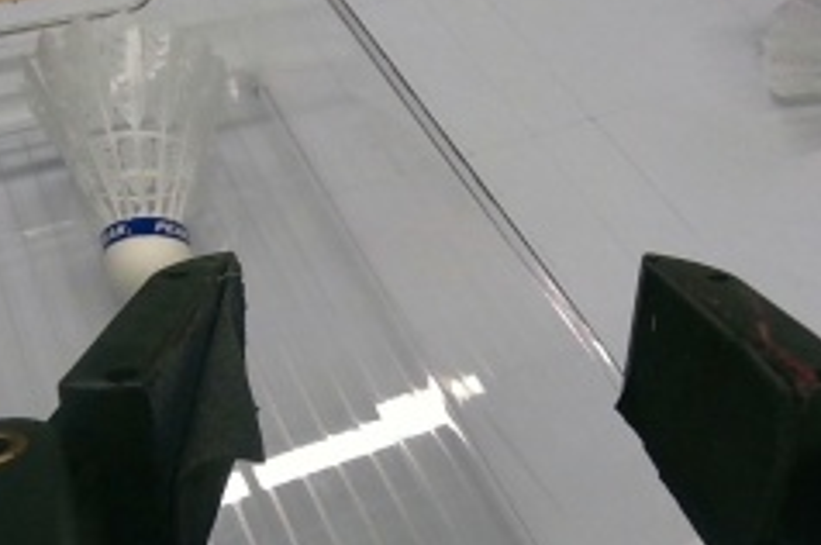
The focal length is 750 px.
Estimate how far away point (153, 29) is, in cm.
22.3
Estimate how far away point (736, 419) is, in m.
0.087
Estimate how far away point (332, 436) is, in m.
0.224
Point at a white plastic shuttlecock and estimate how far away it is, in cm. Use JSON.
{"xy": [122, 74], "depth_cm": 22.0}
